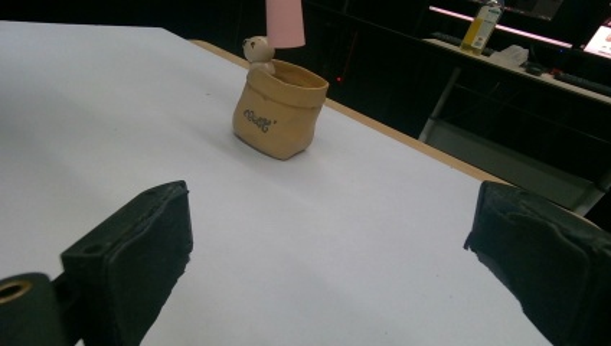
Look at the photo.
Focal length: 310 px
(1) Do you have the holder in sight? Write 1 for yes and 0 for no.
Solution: 1
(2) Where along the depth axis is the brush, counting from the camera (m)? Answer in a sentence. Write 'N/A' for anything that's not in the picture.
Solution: N/A
